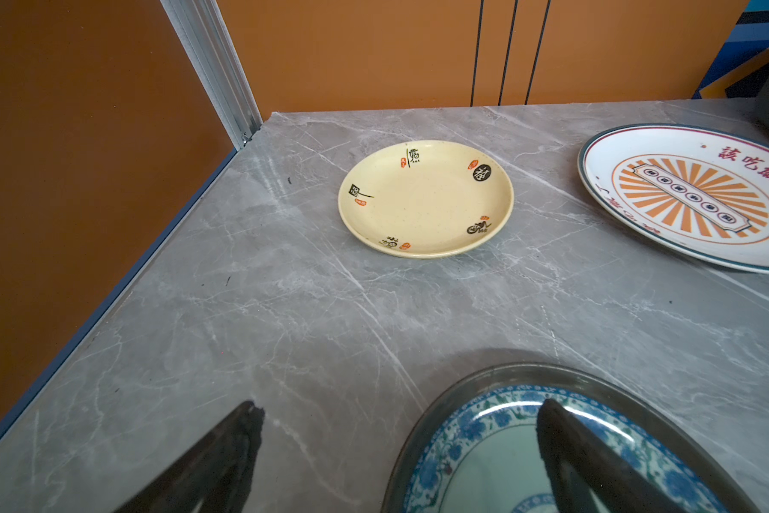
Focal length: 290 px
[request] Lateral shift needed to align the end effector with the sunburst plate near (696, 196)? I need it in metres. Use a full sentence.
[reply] The lateral move that lines the hand up with the sunburst plate near (696, 196) is 0.26 m to the right.
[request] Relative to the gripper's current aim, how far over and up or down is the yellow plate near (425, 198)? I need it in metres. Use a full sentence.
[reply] To aim the arm at the yellow plate near (425, 198), jog it 0.03 m to the right and 0.01 m up.
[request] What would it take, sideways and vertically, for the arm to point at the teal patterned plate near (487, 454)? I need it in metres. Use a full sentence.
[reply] The in-plane displacement between the gripper axis and the teal patterned plate near (487, 454) amounts to 0.05 m to the right and 0.06 m down.
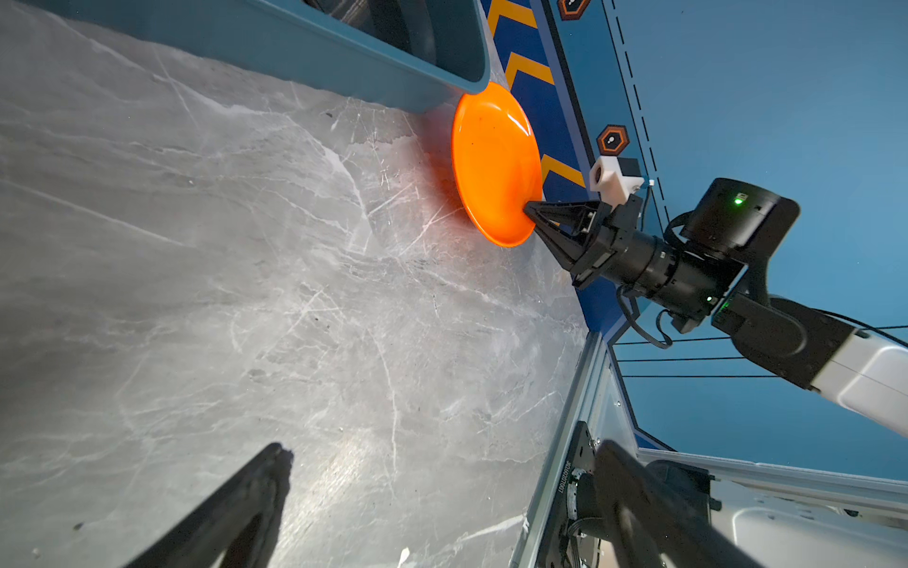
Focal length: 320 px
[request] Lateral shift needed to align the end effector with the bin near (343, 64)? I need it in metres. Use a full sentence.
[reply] The lateral move that lines the hand up with the bin near (343, 64) is 0.06 m to the left.
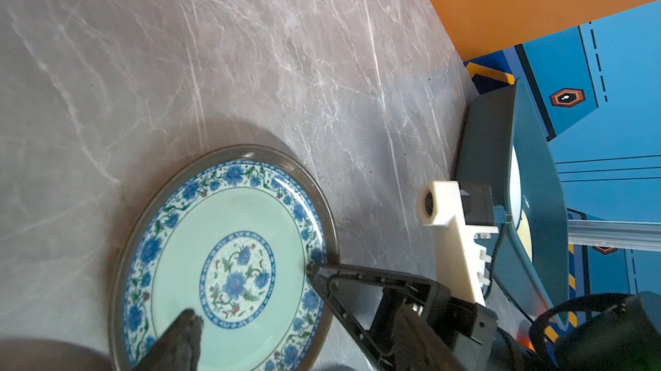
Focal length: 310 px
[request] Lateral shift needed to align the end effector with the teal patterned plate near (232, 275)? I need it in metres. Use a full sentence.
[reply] The lateral move that lines the hand up with the teal patterned plate near (232, 275) is 0.04 m to the left.
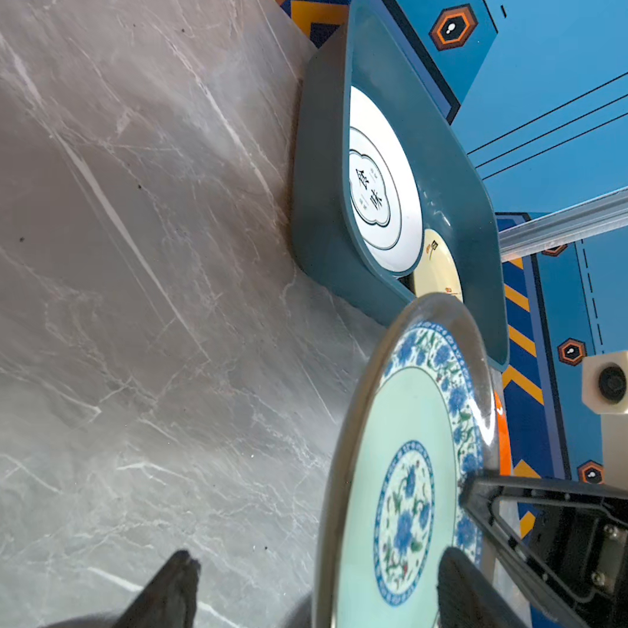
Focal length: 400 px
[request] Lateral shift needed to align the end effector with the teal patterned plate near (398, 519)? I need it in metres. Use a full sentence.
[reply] The lateral move that lines the hand up with the teal patterned plate near (398, 519) is 0.03 m to the right.
